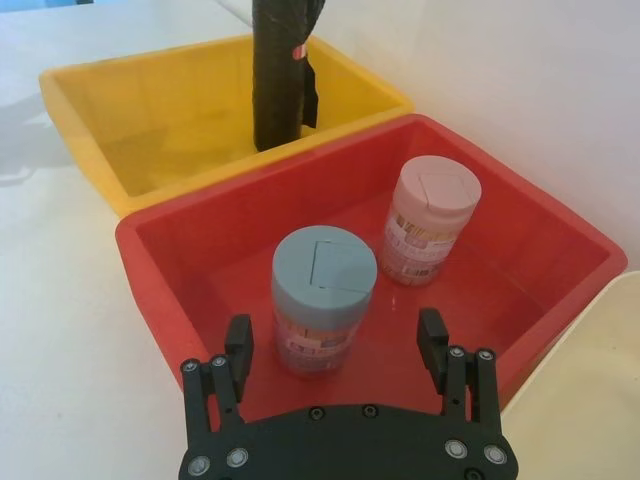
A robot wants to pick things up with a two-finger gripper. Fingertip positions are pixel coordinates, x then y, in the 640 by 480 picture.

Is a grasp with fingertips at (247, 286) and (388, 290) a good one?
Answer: Yes

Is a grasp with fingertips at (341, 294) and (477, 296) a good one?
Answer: No

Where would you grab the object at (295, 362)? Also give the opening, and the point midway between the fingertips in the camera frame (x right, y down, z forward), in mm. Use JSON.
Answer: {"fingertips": [[253, 287], [385, 310]], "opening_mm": 69, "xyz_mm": [-1, 31, 204]}

